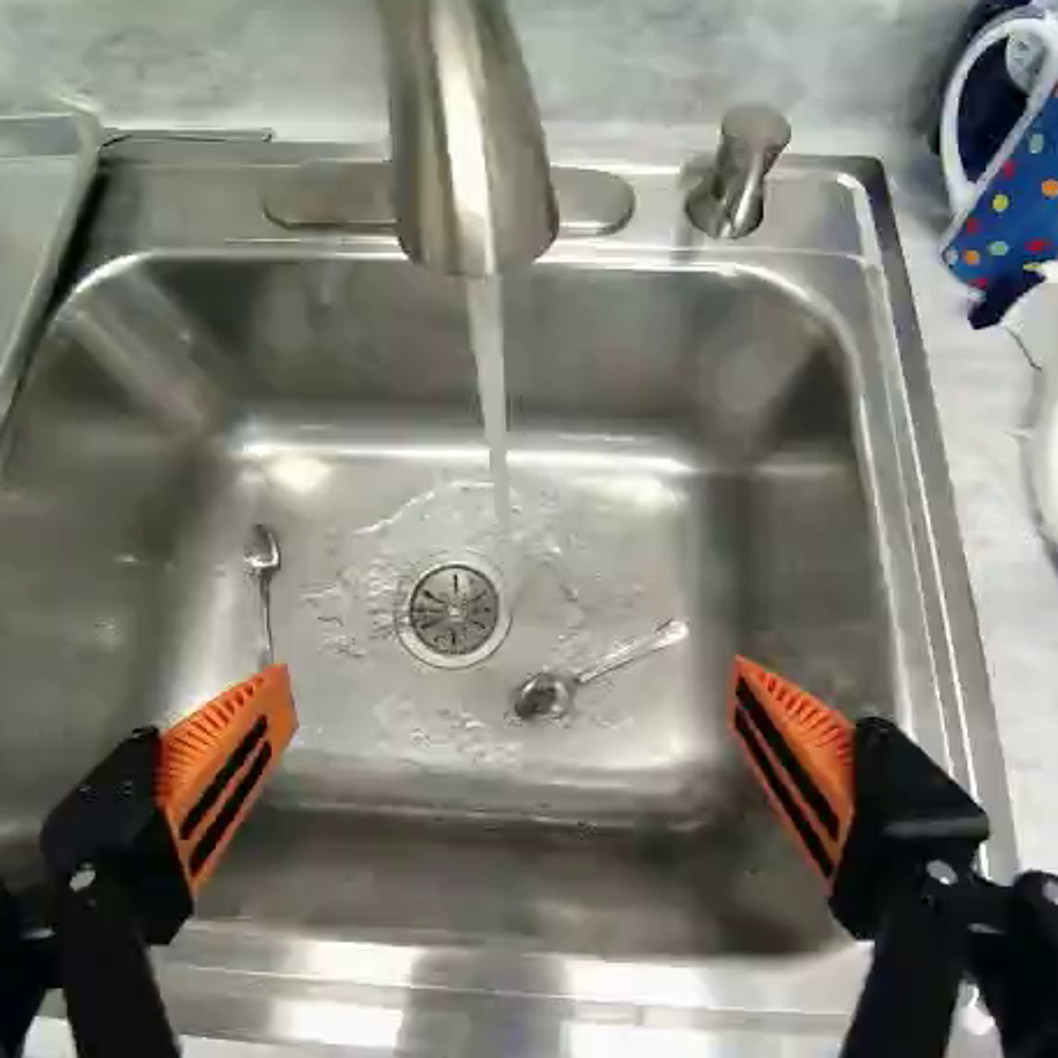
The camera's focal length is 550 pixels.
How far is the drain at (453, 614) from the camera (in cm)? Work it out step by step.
Actual size ≈ 9.7 cm
Endpoints: (453, 560), (453, 667)
Size in the image = 667 - 560 = 107 px
Distance from the camera = focal length · actual size / size in the image = 550 · 9.7 / 107 = 49.9 cm
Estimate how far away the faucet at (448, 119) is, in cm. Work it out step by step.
Actual size ≈ 4.1 cm
Endpoints: (393, 125), (536, 112)
Size in the image = √((536 - 393)² + (125 - 112)²) = 144 px
Distance from the camera = focal length · actual size / size in the image = 550 · 4.1 / 144 = 15.7 cm
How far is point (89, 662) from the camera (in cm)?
39.6
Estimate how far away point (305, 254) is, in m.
0.37
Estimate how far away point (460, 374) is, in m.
0.46
